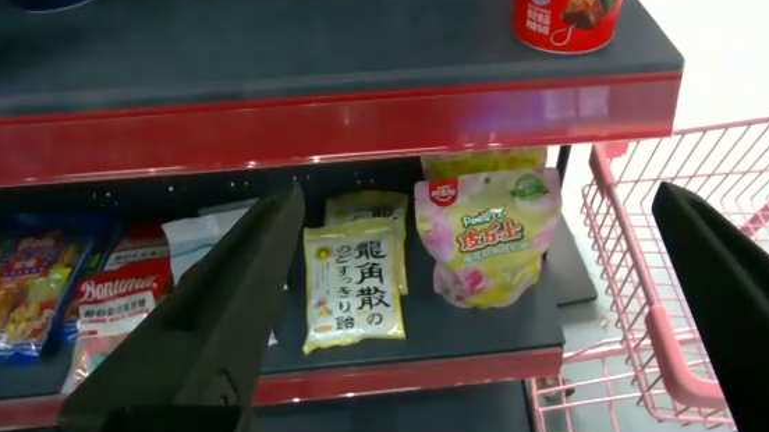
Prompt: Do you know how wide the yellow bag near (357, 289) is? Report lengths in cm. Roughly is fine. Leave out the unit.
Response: 13

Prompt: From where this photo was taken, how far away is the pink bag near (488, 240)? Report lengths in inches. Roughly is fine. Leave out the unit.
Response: 22

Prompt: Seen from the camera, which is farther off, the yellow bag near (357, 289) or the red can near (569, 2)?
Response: yellow bag

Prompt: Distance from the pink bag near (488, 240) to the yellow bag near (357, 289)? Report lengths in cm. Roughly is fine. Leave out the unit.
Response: 21

